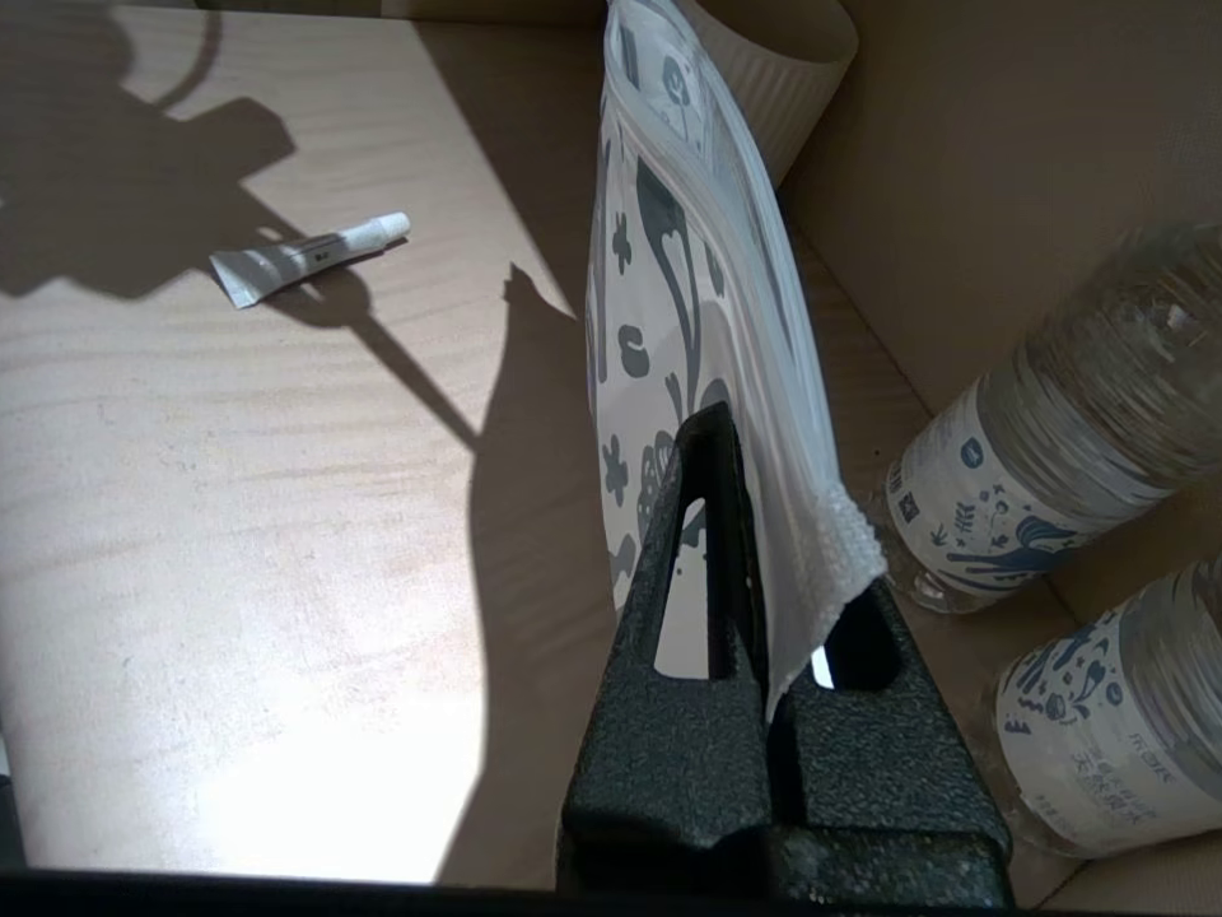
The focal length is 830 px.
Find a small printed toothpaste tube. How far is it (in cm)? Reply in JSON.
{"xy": [262, 269], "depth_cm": 29.7}
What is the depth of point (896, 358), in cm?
40.0
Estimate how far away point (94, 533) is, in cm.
23.3
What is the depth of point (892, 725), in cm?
7.8
